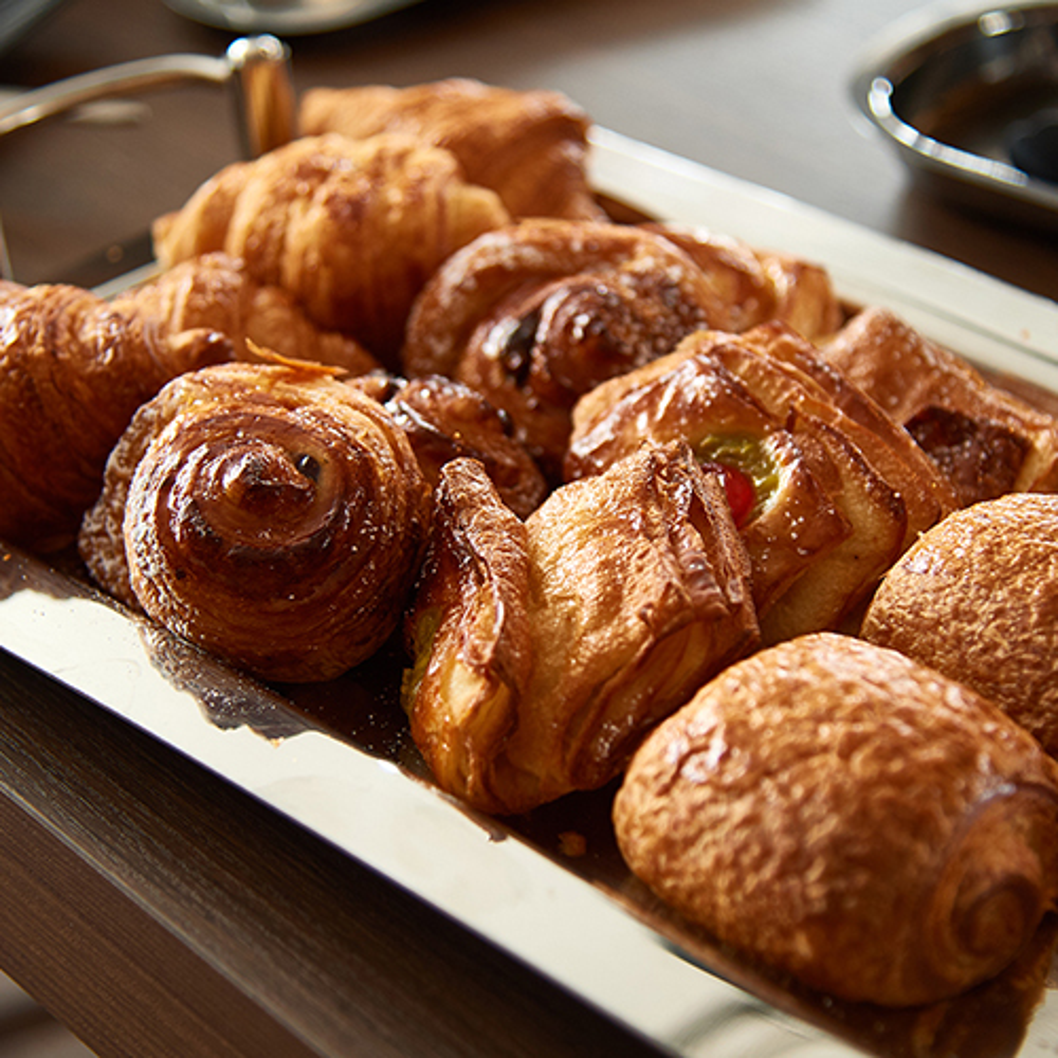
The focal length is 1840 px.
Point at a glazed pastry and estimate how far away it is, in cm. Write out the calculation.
Location: (777, 464)
Edges: (637, 371), (900, 553)
Span in the image = √((900 - 637)² + (553 - 371)²) = 320 px
True span ≈ 7.4 cm
Distance from the camera = focal length × true span / span in the image = 1840 × 7.4 / 320 = 42.5 cm
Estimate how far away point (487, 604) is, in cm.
39.0
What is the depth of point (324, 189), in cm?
53.9
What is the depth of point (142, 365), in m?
0.465
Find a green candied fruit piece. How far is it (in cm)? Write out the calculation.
Location: (743, 462)
Edges: (707, 436), (777, 487)
Span in the image = √((777 - 707)² + (487 - 436)²) = 87 px
True span ≈ 2.0 cm
Distance from the camera = focal length × true span / span in the image = 1840 × 2.0 / 87 = 42.3 cm
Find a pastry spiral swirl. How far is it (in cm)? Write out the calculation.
Location: (263, 517)
Edges: (111, 470), (415, 568)
Span in the image = √((415 - 111)² + (568 - 470)²) = 319 px
True span ≈ 7.2 cm
Distance from the camera = focal length × true span / span in the image = 1840 × 7.2 / 319 = 41.5 cm
